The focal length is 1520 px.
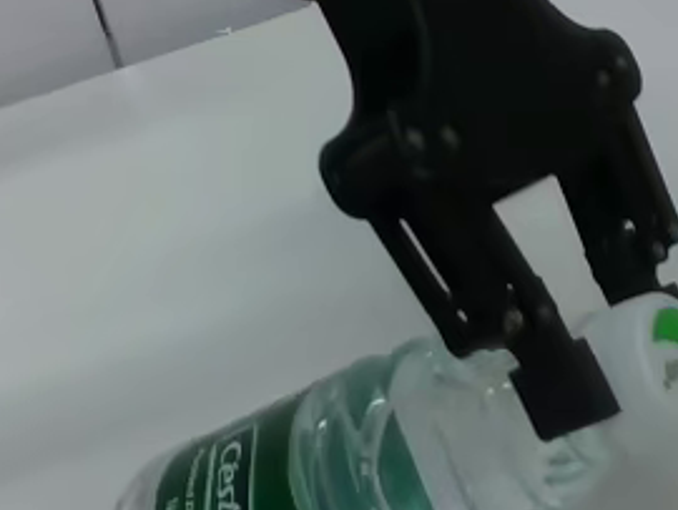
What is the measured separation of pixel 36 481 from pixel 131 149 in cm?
27.3

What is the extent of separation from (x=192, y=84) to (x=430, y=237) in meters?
0.52

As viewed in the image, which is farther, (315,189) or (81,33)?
(81,33)

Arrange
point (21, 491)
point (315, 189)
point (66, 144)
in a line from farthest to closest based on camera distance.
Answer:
point (66, 144) → point (315, 189) → point (21, 491)

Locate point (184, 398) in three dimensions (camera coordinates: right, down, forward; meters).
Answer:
(-0.057, 0.053, 0.559)

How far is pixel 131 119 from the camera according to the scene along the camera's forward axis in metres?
0.81

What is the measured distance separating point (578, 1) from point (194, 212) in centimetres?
25.6

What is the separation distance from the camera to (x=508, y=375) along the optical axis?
34.6cm

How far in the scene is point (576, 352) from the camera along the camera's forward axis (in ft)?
1.10

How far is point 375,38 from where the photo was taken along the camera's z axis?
33.1cm

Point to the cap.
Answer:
[669,360]

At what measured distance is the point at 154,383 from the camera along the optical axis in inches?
22.55

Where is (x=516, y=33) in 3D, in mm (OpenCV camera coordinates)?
(39, -48, 334)

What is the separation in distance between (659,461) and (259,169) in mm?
308

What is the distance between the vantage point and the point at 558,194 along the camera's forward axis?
0.63m

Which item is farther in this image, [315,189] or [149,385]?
[315,189]

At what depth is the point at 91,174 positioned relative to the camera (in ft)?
2.49

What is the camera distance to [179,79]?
847 millimetres
